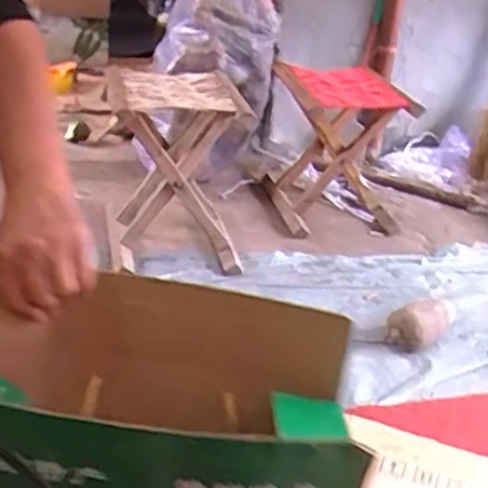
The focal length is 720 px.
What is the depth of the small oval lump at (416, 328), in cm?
127.3
